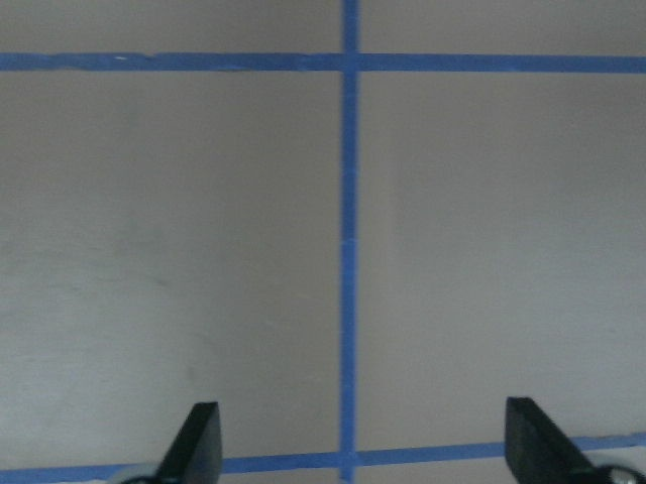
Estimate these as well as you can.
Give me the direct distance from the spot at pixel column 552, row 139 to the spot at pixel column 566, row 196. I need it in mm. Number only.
35
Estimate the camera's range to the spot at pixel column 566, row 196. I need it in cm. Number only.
28.0
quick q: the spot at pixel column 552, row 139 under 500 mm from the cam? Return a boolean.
True
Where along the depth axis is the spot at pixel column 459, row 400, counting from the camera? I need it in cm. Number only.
29.1
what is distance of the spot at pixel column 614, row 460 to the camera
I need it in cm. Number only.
30.5
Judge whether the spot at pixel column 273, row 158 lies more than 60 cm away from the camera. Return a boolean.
False
